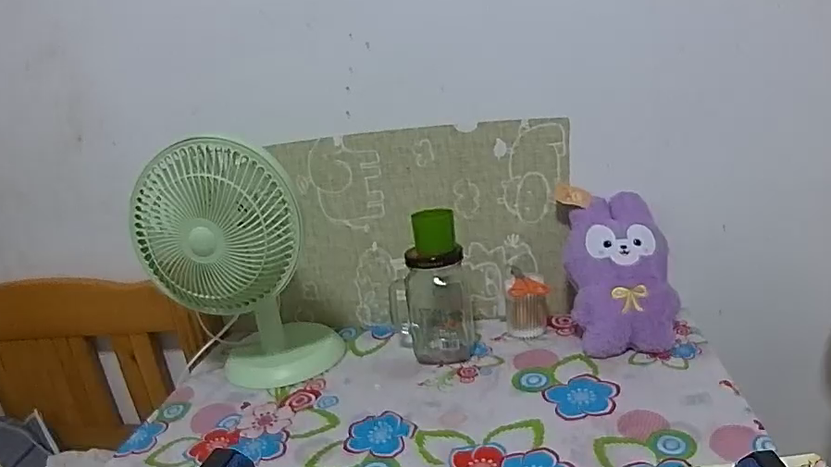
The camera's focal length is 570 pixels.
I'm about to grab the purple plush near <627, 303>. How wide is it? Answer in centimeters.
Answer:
Probably around 12.1cm.
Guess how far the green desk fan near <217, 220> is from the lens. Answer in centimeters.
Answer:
Estimated at 56.6cm.
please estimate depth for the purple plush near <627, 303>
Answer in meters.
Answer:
It's 0.682m away.
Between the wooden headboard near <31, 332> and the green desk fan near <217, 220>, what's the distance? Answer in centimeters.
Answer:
That's roughly 66.6cm.
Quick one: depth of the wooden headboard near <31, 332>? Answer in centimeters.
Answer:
Its depth is about 83.4cm.
